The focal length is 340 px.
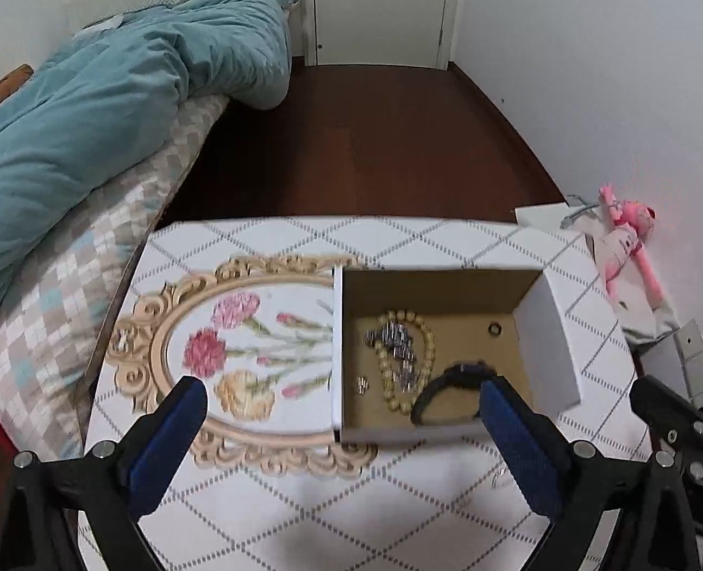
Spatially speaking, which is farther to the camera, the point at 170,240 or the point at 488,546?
the point at 170,240

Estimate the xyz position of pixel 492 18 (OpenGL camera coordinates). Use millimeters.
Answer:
(711, 1311, -1136)

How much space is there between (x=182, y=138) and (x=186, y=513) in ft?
1.869

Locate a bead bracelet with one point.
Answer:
[425,336]

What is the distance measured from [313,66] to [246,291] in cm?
200.6

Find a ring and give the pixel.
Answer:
(494, 329)

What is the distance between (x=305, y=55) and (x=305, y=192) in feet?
4.356

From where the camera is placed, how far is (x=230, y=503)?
0.673 feet

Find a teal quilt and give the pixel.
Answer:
(67, 130)

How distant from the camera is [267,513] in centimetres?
20.4

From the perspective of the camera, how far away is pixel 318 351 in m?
0.282

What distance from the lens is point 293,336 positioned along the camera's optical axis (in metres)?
0.290

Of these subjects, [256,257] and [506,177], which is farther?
[506,177]

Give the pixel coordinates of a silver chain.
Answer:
(395, 347)

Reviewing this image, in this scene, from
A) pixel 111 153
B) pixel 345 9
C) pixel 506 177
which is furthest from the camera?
pixel 345 9

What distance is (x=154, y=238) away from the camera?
353 millimetres

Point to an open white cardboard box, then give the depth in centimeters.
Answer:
[547, 342], 24.1 centimeters

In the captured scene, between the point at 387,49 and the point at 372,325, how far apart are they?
6.847 ft

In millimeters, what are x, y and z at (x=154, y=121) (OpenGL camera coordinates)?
(-293, 245, -391)

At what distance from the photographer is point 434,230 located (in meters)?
0.365

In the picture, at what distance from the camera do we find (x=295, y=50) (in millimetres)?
1684

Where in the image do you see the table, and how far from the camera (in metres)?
(339, 510), 0.208 metres

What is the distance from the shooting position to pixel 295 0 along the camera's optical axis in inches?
48.48
